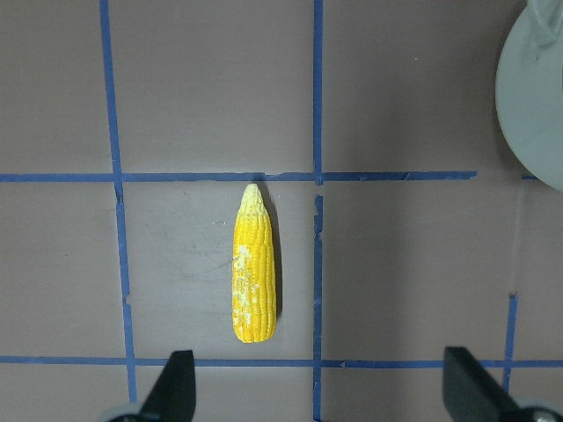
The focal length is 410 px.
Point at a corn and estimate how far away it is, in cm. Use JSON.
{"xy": [252, 248], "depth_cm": 45.3}
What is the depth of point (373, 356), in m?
0.515
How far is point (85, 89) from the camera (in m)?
0.468
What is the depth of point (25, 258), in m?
0.505
